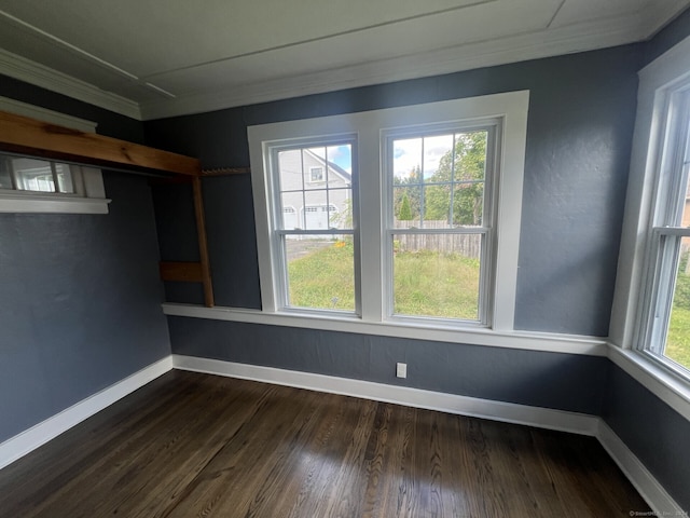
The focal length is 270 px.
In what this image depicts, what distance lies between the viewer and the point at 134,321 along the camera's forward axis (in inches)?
95.3

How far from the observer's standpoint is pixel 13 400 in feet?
5.58

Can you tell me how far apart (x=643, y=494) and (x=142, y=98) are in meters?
4.12

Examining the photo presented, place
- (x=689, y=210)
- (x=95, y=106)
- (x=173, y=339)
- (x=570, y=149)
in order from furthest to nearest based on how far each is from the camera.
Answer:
(x=173, y=339), (x=95, y=106), (x=570, y=149), (x=689, y=210)

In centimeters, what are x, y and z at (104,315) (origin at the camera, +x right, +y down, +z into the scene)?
(-194, 46, 220)

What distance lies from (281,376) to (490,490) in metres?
1.65

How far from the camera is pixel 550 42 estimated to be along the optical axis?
1.51m

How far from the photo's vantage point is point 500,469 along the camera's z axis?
1542mm

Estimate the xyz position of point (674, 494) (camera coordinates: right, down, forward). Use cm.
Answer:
(149, 106, 123)

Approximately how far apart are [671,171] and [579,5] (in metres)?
0.92

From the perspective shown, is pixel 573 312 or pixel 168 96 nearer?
pixel 573 312

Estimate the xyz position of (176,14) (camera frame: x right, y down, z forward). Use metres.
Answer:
(-0.82, -1.19, 1.33)

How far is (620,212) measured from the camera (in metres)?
1.56

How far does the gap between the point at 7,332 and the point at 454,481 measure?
2797 mm

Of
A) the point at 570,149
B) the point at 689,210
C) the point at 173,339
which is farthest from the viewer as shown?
the point at 173,339

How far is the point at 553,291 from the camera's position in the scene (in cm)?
173

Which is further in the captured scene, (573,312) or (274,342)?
(274,342)

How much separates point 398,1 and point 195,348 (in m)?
3.01

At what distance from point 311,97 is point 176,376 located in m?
2.75

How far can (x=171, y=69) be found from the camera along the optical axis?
182 cm

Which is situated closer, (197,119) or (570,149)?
(570,149)

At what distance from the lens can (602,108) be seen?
1.52m

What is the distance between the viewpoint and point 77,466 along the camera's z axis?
1652mm
